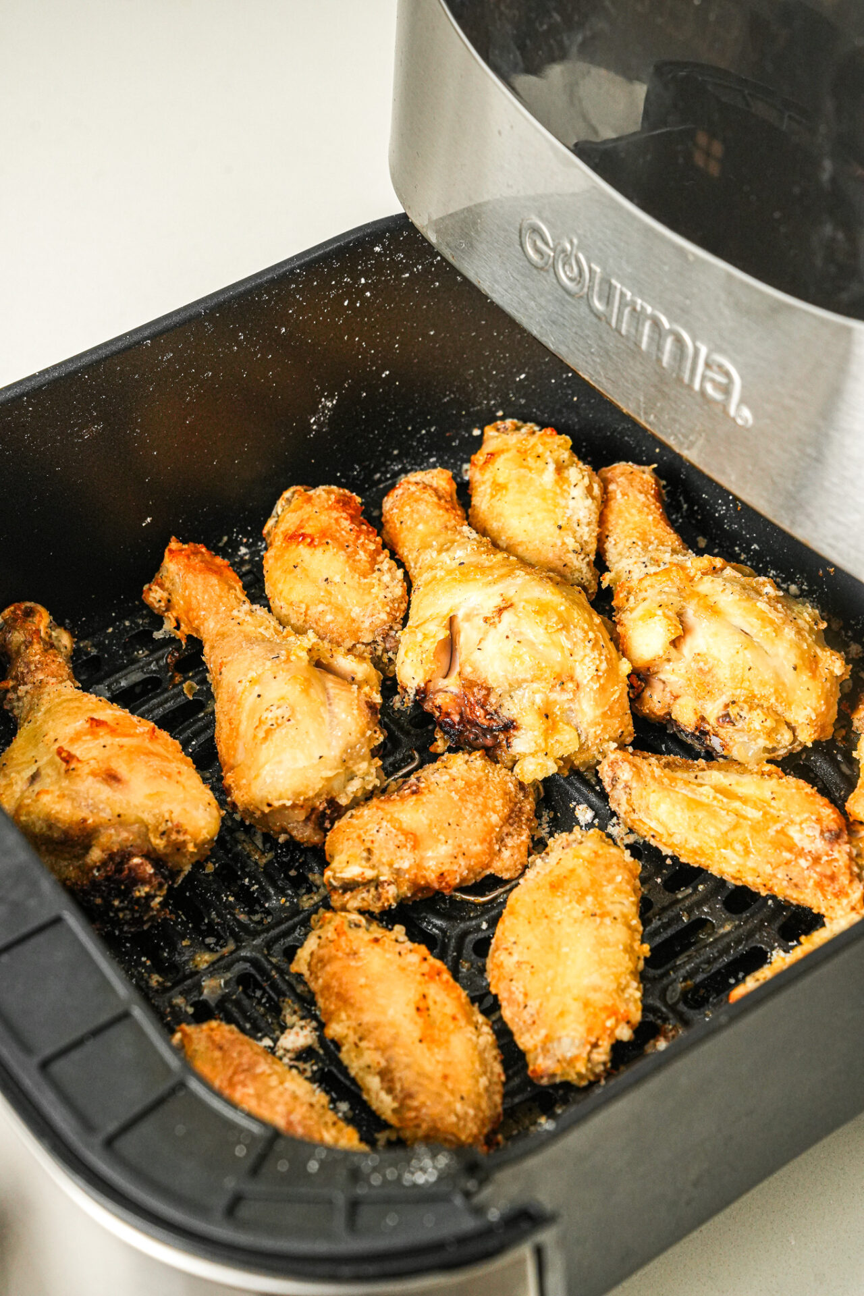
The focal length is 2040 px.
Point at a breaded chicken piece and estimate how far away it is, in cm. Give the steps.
Position in the image: (500, 642)
Endpoints: (389, 494), (591, 763)
Span in the image = √((591 - 389)² + (763 - 494)²) = 336 px
True span ≈ 9.6 cm
Depth = focal length · true span / span in the image = 2040 · 9.6 / 336 = 58.3 cm
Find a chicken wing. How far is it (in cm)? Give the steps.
Position in the image: (273, 701)
Endpoints: (173, 541), (341, 810)
Span in the image = √((341 - 173)² + (810 - 541)²) = 317 px
True span ≈ 9.0 cm
Depth = focal length · true span / span in the image = 2040 · 9.0 / 317 = 57.9 cm
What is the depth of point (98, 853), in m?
0.544
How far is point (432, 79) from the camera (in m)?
0.507
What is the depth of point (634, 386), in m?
0.490
